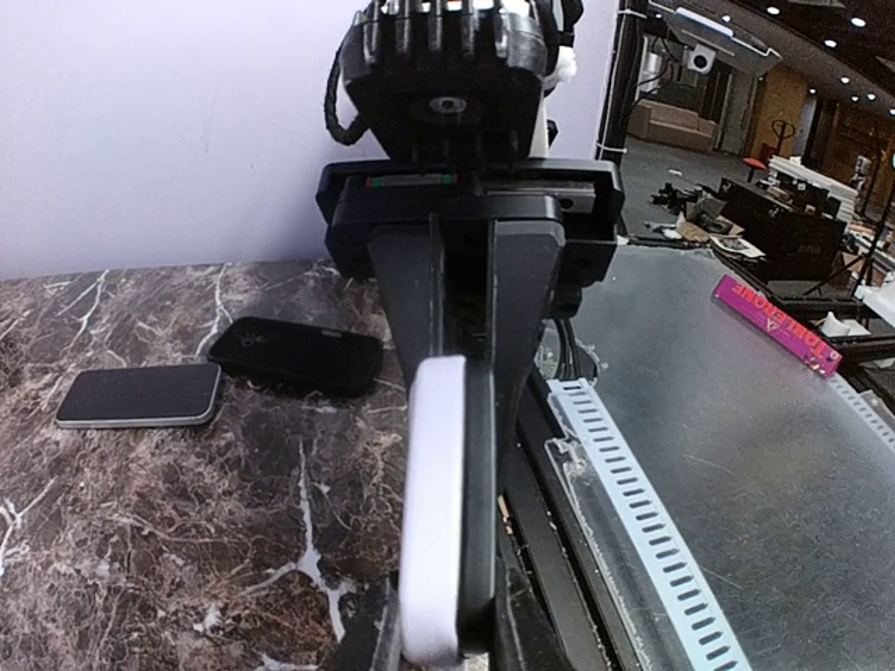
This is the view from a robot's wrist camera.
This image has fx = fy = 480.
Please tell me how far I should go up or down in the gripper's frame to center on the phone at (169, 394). It's 94 mm down in the gripper's frame.
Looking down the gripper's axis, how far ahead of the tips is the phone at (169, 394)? I'd say 231 mm.
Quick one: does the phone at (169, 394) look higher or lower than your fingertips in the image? In the image, the phone at (169, 394) appears higher than the fingertips.
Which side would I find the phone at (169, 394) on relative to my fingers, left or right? Looks like left.
